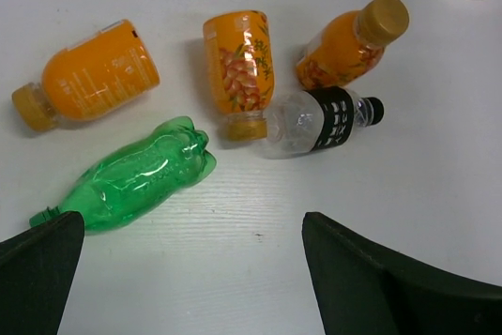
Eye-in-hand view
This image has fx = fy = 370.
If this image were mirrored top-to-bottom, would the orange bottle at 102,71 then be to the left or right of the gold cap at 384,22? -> left
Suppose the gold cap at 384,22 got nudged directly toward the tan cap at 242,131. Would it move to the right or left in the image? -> left
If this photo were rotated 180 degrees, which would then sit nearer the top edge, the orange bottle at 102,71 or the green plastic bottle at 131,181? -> the green plastic bottle
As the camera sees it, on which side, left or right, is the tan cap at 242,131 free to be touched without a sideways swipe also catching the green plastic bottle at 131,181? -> right
